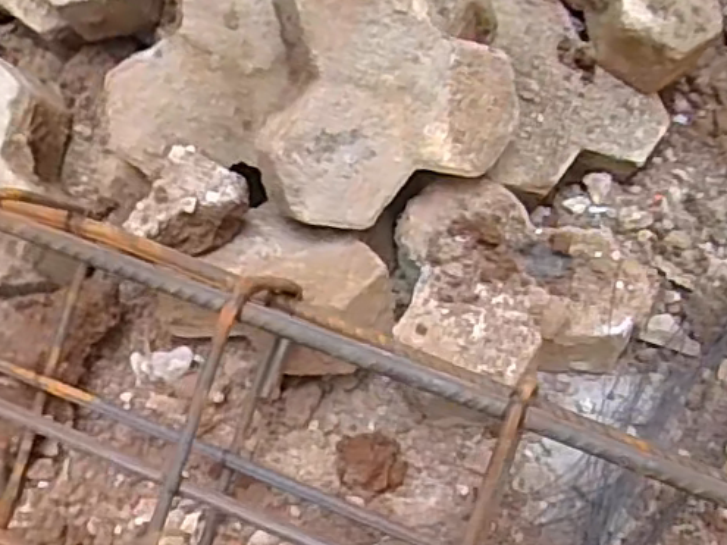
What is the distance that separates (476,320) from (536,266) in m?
0.065

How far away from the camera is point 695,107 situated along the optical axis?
30.71 inches

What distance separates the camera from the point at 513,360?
22.21 inches

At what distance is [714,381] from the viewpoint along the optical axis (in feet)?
2.095

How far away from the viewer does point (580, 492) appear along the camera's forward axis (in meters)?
0.552

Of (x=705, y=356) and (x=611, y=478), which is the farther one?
(x=705, y=356)

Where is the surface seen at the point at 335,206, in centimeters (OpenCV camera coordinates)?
(-1.9, -4.6, 59.1)

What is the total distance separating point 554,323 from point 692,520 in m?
0.178

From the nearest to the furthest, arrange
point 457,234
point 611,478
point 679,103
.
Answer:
point 611,478, point 457,234, point 679,103

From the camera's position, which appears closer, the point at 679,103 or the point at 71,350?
the point at 71,350

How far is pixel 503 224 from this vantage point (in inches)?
24.34

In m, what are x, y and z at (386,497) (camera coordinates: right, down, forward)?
(0.017, 0.160, 0.570)

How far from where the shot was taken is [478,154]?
0.616 meters

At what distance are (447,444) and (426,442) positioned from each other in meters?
0.015

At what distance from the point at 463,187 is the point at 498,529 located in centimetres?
26.3

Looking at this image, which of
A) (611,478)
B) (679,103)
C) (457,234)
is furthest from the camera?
(679,103)

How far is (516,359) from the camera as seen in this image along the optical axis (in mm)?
565

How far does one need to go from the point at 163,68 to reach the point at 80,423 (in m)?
0.266

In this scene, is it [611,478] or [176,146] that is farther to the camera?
[176,146]

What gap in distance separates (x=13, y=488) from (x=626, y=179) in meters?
0.549

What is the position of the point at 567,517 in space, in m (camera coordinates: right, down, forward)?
(0.142, 0.170, 0.547)

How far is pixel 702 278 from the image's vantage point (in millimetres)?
704

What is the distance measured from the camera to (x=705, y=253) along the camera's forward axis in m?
0.719
